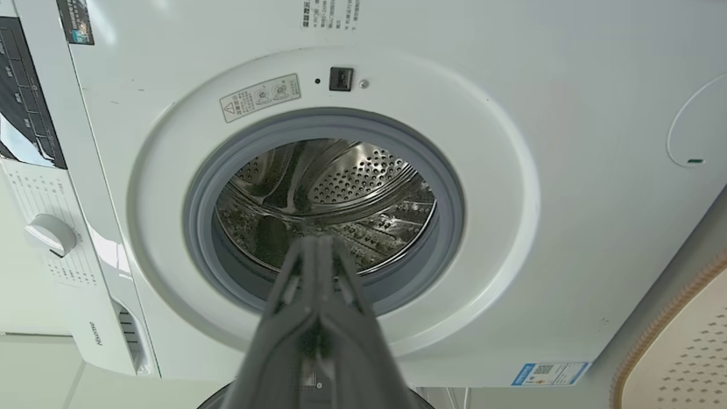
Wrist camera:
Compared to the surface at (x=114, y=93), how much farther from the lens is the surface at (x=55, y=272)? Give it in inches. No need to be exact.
5 inches
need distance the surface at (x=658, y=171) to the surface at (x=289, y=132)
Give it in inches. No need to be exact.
16 inches
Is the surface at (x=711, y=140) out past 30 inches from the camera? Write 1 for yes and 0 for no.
0
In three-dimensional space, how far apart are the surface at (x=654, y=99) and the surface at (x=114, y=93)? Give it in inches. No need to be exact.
20 inches
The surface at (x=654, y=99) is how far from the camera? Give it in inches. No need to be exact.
18 inches
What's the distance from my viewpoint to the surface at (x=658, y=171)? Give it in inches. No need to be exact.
20 inches
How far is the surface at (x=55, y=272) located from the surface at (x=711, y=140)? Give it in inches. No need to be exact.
31 inches
